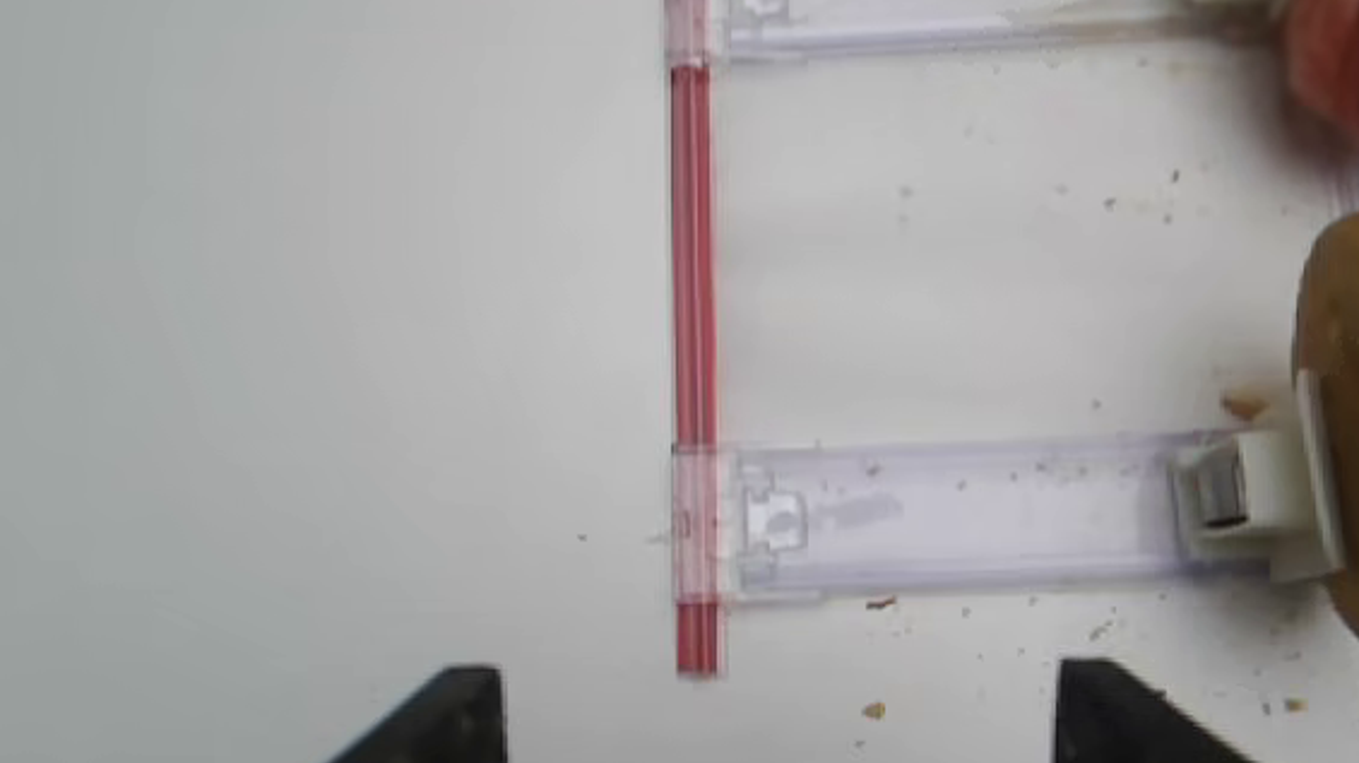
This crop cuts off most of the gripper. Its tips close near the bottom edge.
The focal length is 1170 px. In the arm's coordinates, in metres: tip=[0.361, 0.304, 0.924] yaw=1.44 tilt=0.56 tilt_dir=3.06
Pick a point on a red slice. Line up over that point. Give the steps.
Red slice: pixel (1350, 25)
Spot straight below the gripper: (792, 719)
Offset right in the image ≈ 0.121 m
Offset up in the image ≈ 0.145 m
Image right, in the arm's axes = (cos(yaw), sin(yaw)) = (cos(1.44), sin(1.44)) = (0.130, 0.991)
Image up, in the arm's axes = (-sin(yaw), cos(yaw)) = (-0.991, 0.130)
Move = offset right × image right + offset up × image up = 0.121 × (0.130, 0.991) + 0.145 × (-0.991, 0.130) = (-0.128, 0.139) m
New position = tip + move = (0.361, 0.304) + (-0.128, 0.139) = (0.233, 0.443) m
Length of the move = √((-0.128)² + 0.139²) = 0.189 m
Lined up already (within 0.02 m)? 0.189 ≥ 0.02, so no
